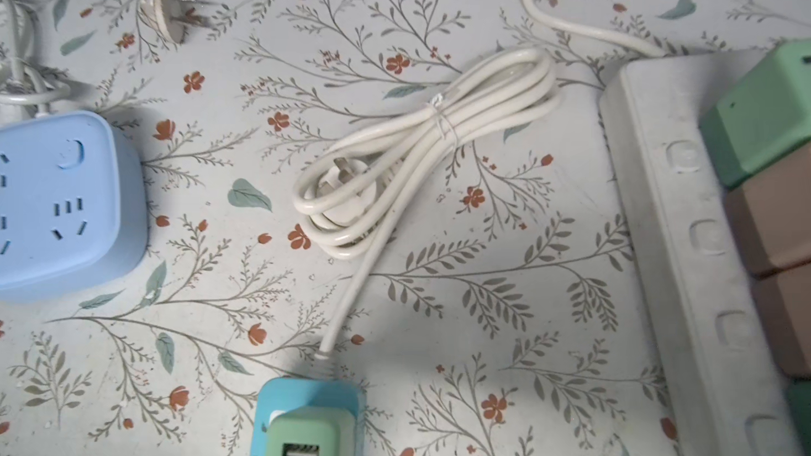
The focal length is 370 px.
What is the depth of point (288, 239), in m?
0.230
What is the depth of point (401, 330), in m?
0.210
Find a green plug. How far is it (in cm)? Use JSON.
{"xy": [801, 97], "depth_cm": 14.6}
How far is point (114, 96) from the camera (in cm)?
27.0
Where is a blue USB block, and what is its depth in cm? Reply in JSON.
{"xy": [46, 206], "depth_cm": 21.1}
